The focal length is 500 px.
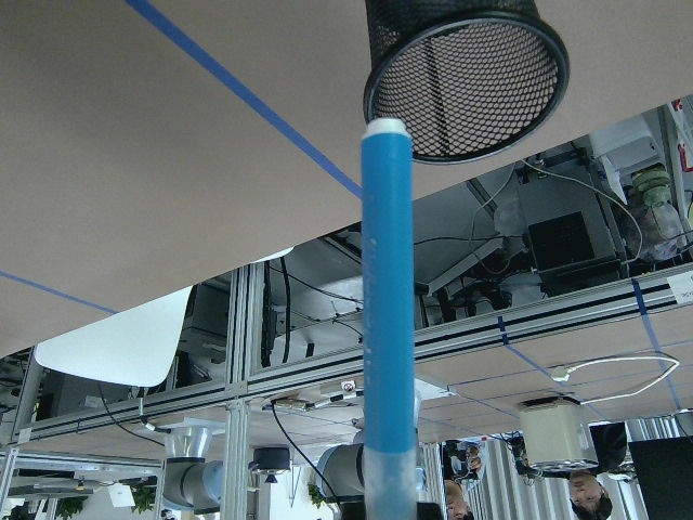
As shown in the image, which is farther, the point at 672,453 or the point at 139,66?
the point at 672,453

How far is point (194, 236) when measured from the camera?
0.499 meters

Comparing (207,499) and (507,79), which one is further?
(207,499)

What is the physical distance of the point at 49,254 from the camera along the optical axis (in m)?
0.522

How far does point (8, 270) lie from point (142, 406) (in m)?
1.070

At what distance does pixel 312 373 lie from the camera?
3.939 ft

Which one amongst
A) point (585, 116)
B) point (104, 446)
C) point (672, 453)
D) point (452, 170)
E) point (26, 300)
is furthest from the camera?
point (104, 446)

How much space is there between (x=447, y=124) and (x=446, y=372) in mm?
940

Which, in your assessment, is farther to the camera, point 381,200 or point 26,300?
point 26,300

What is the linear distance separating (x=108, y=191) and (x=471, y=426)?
1713 mm

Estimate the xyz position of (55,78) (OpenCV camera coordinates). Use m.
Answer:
(-0.187, -0.116, 0.320)

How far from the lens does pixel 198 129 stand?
368 millimetres

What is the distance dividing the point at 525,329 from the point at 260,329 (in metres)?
0.729

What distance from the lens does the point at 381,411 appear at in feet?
0.414

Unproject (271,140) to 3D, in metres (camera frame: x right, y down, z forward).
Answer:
(-0.058, -0.090, 0.381)

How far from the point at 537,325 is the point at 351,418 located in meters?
0.810

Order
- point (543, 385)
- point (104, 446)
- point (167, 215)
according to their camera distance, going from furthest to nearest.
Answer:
point (104, 446) > point (543, 385) > point (167, 215)

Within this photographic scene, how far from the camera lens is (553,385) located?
51.08 inches

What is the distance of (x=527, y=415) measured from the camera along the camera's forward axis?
1468mm

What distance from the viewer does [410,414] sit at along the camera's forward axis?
0.128 m

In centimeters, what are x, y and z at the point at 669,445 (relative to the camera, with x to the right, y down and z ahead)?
(118.4, 68.8, 182.2)

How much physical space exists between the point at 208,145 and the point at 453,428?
1750mm

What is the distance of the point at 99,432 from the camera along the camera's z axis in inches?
65.43
